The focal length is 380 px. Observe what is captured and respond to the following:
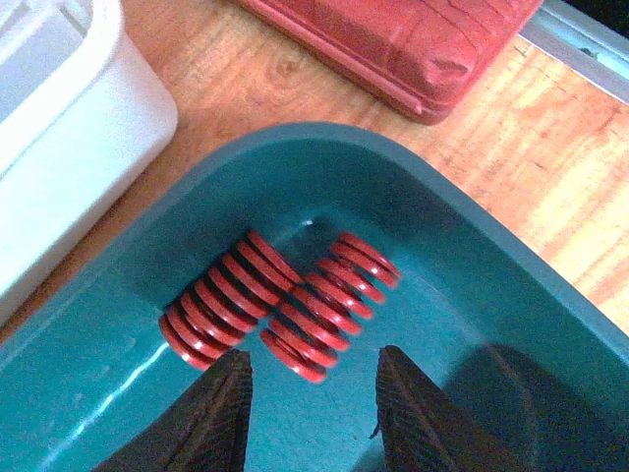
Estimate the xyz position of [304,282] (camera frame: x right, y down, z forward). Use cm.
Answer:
(-0.3, 1.9, 14.8)

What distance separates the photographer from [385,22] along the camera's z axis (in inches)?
5.61

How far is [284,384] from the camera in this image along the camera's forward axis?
0.522 ft

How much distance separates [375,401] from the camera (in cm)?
15.4

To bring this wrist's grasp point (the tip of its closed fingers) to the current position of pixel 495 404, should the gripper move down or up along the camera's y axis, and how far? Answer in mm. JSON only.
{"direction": "down", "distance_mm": 34}

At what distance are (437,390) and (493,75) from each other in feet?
0.535

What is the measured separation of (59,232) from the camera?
159 millimetres

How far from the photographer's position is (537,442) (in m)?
0.141

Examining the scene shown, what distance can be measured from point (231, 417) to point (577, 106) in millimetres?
192

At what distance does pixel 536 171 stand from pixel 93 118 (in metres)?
0.181

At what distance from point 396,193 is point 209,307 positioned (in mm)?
78

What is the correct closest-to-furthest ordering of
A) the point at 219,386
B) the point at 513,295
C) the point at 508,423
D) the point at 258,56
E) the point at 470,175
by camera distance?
1. the point at 219,386
2. the point at 513,295
3. the point at 508,423
4. the point at 470,175
5. the point at 258,56

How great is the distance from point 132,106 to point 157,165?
43 millimetres

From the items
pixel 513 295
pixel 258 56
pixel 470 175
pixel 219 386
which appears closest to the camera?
pixel 219 386

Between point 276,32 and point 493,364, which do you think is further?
point 276,32

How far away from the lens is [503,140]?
0.564ft

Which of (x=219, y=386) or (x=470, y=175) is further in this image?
(x=470, y=175)

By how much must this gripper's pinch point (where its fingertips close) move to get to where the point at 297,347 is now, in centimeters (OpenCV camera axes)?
(-0.6, 0.7, 4.0)

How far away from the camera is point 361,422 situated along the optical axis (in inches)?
6.03

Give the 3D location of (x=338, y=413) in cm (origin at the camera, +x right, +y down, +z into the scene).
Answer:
(1.1, 7.3, 15.5)

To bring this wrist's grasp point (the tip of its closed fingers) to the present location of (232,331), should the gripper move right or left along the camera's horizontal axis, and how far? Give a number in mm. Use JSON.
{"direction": "left", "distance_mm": 31}

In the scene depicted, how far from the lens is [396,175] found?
0.371 feet

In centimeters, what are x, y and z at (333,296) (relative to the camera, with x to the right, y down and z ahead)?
(0.8, 2.2, 13.7)

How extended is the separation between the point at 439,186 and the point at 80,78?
116mm

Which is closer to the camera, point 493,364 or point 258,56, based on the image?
point 493,364

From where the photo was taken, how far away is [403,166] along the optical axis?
107mm

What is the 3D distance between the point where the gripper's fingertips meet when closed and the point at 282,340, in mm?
46
